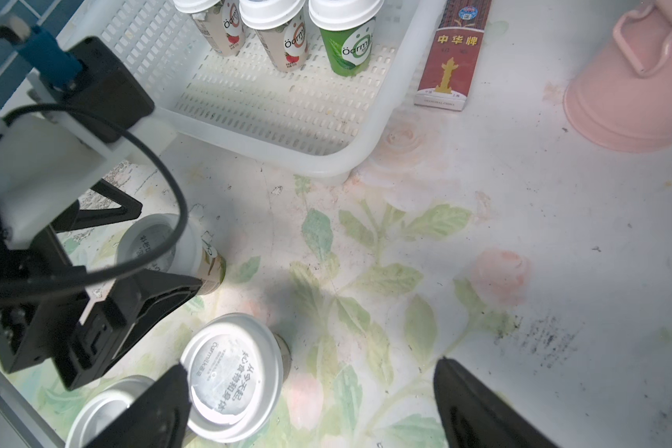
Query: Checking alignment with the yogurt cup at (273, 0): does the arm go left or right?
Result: left
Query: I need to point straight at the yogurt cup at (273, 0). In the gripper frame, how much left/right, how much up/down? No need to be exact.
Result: left 4 centimeters / up 15 centimeters
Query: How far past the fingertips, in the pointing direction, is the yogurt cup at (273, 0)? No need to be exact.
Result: 26 centimeters
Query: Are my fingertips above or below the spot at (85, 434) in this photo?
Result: above
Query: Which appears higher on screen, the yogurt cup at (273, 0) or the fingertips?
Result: the yogurt cup at (273, 0)
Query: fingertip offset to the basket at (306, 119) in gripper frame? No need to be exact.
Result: left 0 centimeters / up 5 centimeters / forward 26 centimeters
